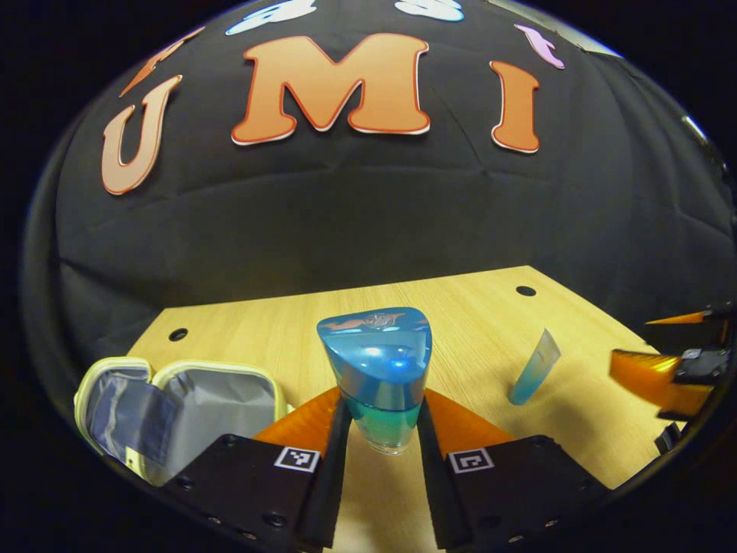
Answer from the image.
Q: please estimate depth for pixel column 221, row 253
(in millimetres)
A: approx. 473 millimetres
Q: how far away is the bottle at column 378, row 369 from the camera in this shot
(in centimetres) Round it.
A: approx. 8 centimetres
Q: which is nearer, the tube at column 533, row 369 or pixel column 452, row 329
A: the tube at column 533, row 369
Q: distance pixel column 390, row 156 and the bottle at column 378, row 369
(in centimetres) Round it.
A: approx. 47 centimetres
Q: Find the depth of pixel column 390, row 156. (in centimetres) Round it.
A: approx. 44 centimetres
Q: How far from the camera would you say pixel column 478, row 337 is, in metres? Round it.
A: approx. 0.42 metres
